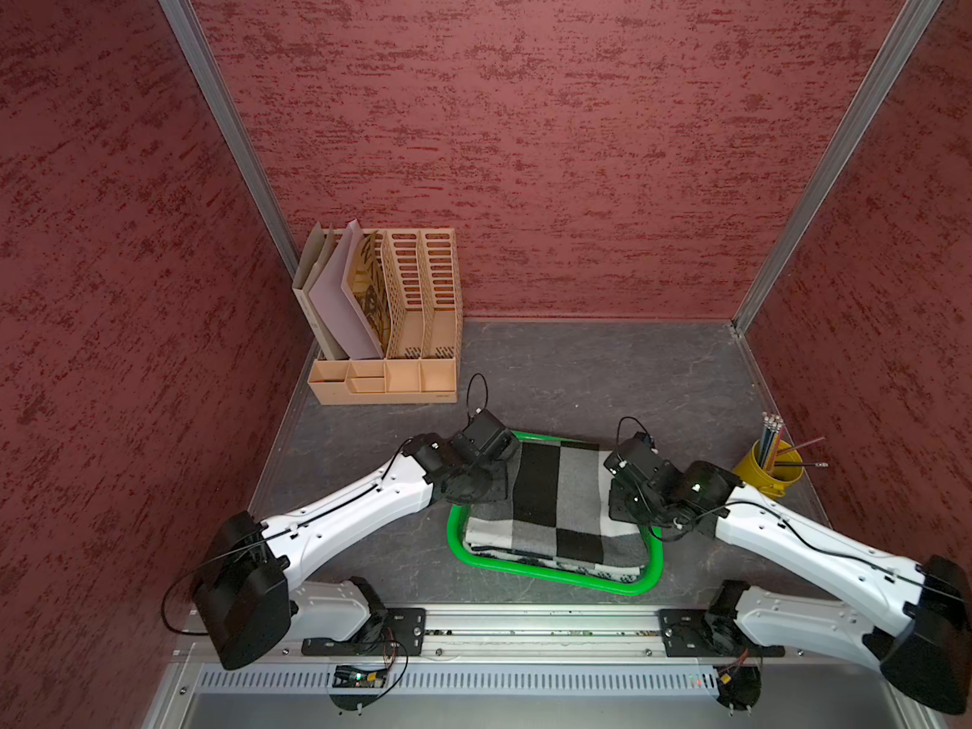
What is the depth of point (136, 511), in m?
0.66
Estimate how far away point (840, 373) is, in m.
0.91
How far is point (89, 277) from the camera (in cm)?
58.1
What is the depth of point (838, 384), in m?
0.91
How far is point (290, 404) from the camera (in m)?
1.11
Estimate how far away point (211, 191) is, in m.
0.82
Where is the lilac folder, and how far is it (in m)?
(347, 331), 1.043 m
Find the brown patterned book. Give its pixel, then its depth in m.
(367, 279), 1.026 m
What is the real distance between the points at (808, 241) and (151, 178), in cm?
127.9
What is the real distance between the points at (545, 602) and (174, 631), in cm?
55.9
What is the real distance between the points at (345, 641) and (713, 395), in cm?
90.9
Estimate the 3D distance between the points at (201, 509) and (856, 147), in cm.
141.5
